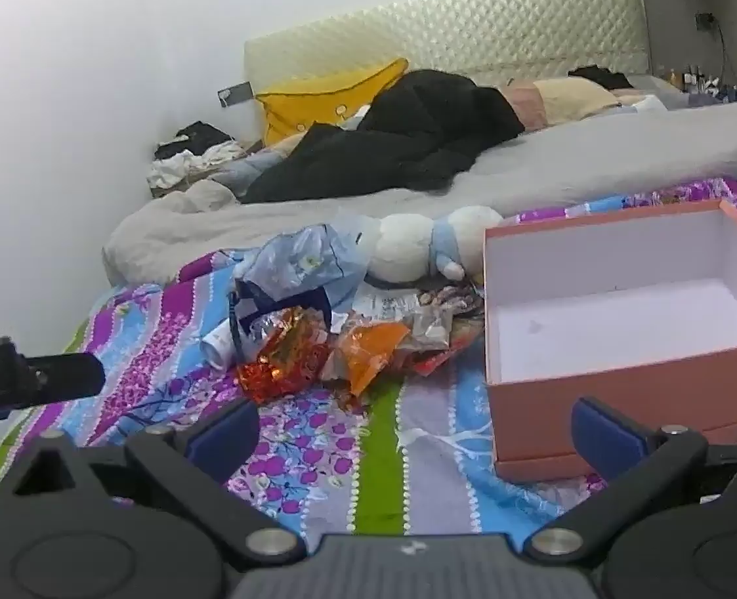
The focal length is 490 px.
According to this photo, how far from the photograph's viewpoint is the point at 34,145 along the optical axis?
1.289 metres

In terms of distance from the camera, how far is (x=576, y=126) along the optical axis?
1.048 m

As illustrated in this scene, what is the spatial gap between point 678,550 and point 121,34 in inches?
93.79

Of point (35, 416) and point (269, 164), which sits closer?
point (35, 416)

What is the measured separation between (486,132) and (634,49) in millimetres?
1315

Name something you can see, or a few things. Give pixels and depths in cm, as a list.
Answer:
- orange packet (372, 354): 54.4 cm
- red foil packet (280, 361): 57.9 cm
- crumpled blue-white bag (296, 260): 74.0 cm
- empty pink box (658, 392): 32.0 cm

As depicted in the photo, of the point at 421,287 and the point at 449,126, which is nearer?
the point at 421,287

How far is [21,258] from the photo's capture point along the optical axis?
4.047 feet

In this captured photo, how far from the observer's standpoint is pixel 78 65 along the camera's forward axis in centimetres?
148.3

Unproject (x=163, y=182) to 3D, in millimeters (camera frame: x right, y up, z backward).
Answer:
(-894, 495, -1933)

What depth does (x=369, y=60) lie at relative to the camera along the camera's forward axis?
1922 millimetres

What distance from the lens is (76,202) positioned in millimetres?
1506

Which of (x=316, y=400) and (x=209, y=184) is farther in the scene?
(x=209, y=184)

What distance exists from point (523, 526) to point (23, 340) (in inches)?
57.26

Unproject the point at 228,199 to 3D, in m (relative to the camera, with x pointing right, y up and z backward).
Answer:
(-0.375, 0.264, -1.246)

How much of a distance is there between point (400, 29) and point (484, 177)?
49.86 inches

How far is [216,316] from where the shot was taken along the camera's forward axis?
80.2cm

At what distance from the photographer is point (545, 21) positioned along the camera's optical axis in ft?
5.713
